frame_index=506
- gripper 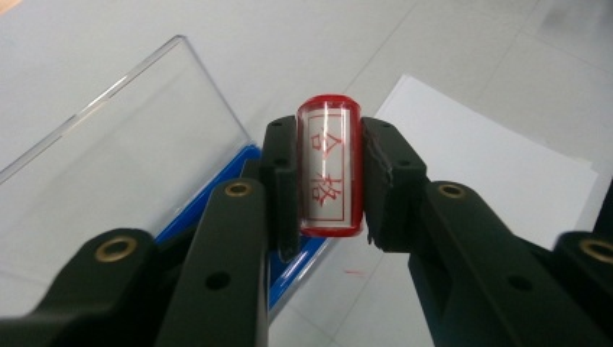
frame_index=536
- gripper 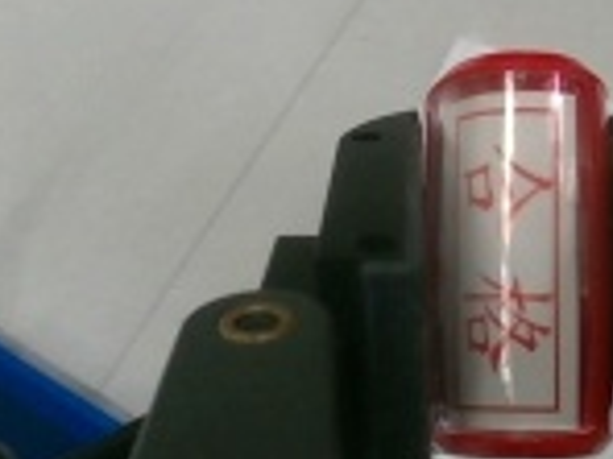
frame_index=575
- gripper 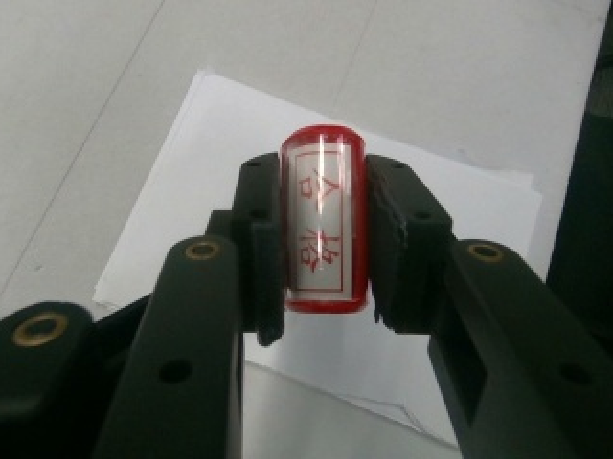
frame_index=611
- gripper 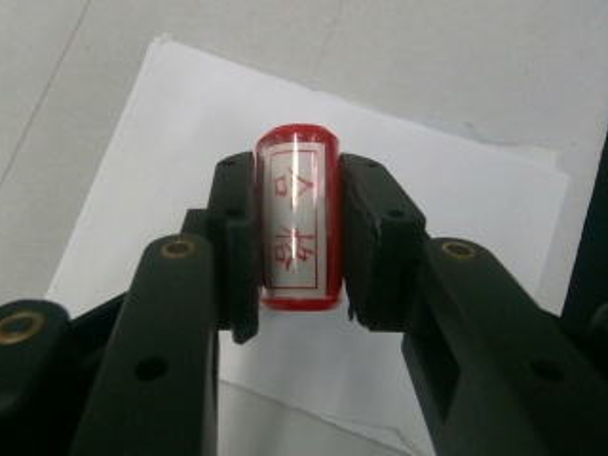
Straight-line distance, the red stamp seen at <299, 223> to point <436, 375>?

~45 mm.

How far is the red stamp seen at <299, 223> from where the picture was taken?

~101 mm.

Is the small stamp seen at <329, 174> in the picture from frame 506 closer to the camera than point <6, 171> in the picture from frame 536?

Yes.

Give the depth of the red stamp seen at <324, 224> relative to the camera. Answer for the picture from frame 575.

~101 mm.

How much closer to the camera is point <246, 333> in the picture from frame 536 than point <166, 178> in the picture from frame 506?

144 mm.

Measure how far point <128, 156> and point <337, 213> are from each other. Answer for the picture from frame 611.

~82 mm.

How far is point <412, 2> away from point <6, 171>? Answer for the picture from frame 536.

~116 mm.

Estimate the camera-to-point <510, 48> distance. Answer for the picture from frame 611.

~164 mm.

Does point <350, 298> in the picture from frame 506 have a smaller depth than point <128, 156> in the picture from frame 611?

No.

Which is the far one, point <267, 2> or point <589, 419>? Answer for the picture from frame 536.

Point <267, 2>.

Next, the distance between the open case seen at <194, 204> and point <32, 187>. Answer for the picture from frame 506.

~127 mm.

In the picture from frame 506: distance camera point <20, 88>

~253 mm.

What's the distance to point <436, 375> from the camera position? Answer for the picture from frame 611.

~77 mm.

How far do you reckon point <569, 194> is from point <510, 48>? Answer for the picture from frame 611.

~59 mm.

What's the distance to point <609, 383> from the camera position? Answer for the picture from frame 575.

~53 mm.

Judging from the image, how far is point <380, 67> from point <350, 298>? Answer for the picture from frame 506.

~184 mm.

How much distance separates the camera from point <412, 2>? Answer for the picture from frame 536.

~253 mm.

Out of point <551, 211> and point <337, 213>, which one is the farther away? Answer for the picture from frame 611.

Point <551, 211>.

